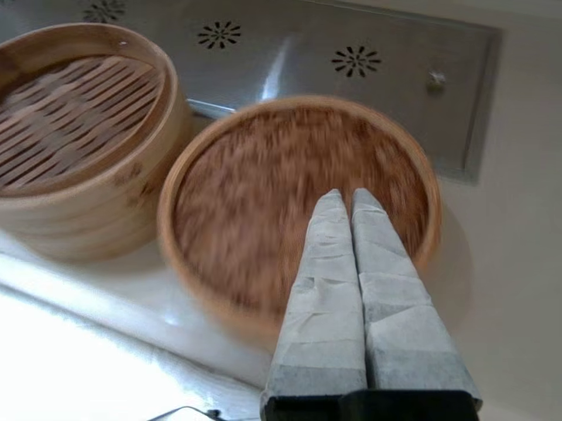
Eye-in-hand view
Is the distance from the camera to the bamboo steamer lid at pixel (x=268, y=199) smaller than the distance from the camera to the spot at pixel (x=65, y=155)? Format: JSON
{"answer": true}
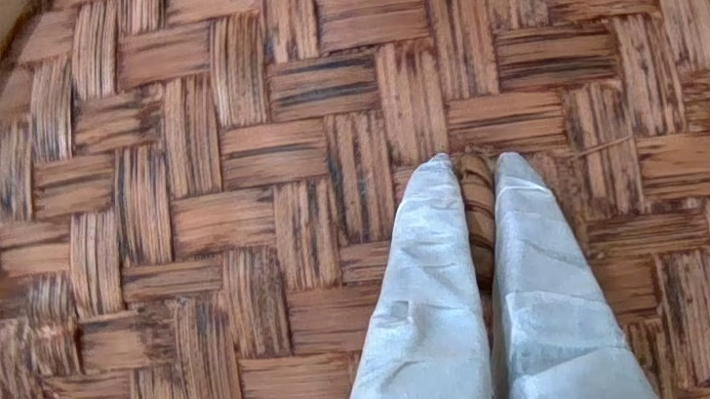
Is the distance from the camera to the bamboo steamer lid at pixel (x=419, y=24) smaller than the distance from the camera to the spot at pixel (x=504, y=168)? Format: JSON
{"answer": false}
